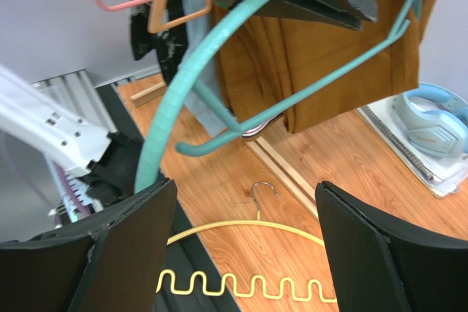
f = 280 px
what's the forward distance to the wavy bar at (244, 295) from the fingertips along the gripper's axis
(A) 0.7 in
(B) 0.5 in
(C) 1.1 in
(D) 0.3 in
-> C
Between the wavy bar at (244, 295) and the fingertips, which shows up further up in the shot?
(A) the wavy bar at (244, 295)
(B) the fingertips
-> B
